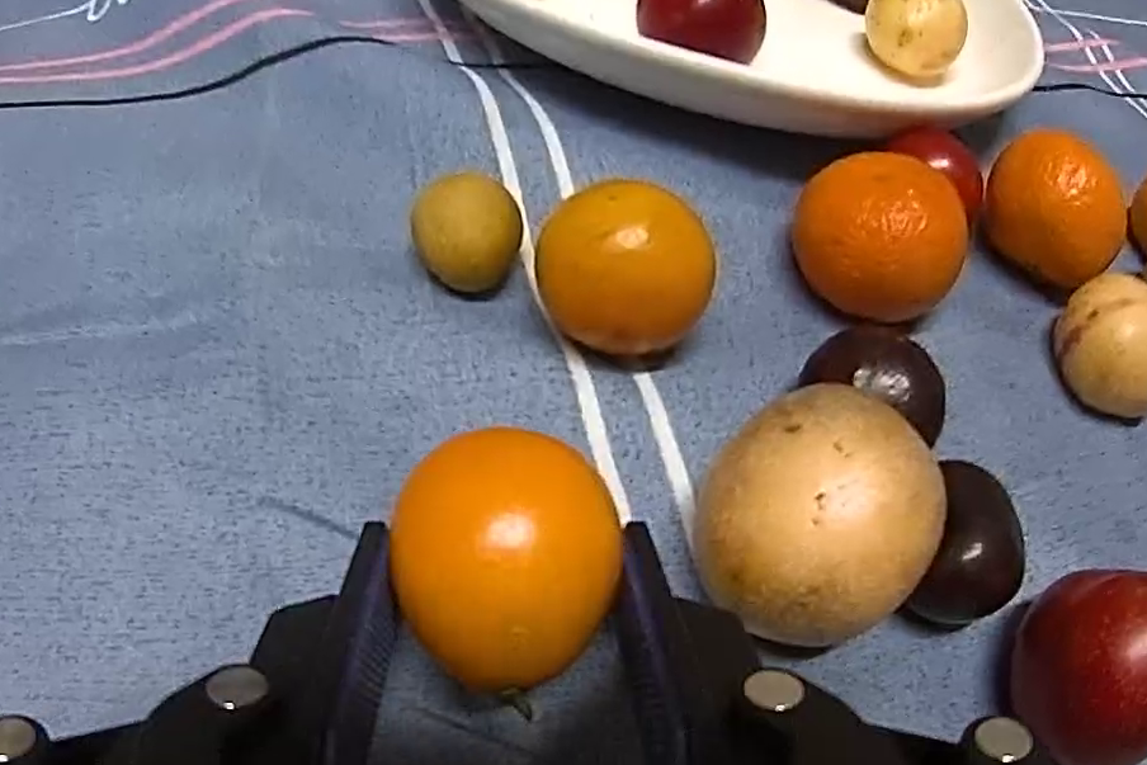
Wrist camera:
Input: If the camera image is displayed rotated a half-turn, which side, right or left, would the red plum near (1108,669) be on relative to the small orange fruit near (505,548)?
Output: Left.
Input: If the red plum near (1108,669) were moved to the other side of the small orange fruit near (505,548), which way would it travel in the picture, left or right?
Output: Left.
